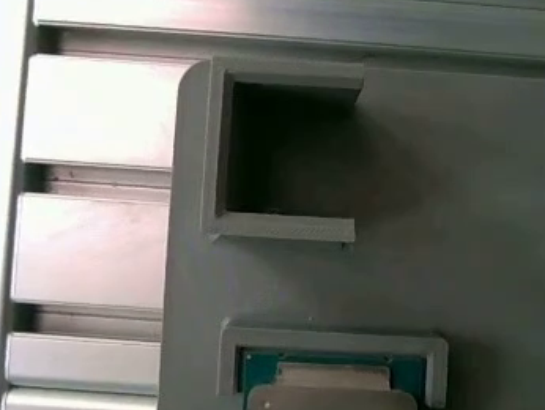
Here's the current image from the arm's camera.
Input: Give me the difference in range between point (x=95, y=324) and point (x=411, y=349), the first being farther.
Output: About 24 mm.
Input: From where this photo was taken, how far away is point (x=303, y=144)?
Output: About 171 mm.
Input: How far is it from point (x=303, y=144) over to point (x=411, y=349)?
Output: About 61 mm.
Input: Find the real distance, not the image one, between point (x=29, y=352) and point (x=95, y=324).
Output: About 20 mm.
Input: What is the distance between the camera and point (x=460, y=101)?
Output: About 171 mm.
